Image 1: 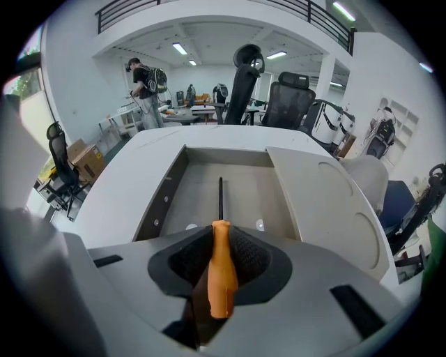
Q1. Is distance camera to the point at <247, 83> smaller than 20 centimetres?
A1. No

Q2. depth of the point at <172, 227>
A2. Around 12.6 centimetres

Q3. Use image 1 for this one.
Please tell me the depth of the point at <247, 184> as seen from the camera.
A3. Around 18.1 centimetres

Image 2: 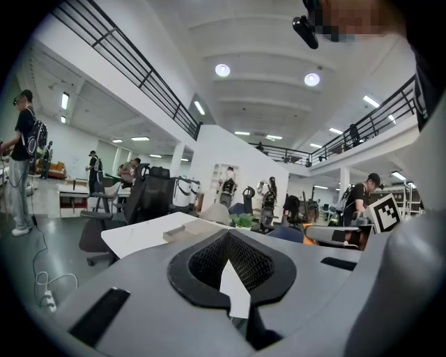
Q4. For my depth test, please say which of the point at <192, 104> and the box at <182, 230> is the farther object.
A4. The point at <192, 104>

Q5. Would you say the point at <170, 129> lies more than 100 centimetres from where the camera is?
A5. Yes

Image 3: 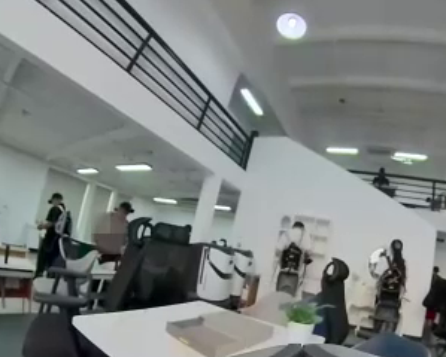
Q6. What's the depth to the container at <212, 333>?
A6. Around 69.7 centimetres

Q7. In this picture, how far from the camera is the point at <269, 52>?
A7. Around 543.2 centimetres

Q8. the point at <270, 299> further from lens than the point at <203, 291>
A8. No

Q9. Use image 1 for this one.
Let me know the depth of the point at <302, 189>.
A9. Around 11.9 centimetres

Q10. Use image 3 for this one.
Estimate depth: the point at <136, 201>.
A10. Around 854.4 centimetres

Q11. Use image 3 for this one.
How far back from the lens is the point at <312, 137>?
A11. Around 788.3 centimetres

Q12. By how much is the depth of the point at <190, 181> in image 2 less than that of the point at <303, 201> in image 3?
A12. 81.3 centimetres

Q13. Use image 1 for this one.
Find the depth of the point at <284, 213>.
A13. Around 14.1 centimetres

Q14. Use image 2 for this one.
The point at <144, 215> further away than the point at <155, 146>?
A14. No

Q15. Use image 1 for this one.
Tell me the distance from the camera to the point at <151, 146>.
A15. Around 24.9 centimetres

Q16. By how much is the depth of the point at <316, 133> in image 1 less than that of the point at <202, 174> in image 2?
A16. 231.4 centimetres

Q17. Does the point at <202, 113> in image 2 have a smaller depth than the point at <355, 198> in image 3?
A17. No

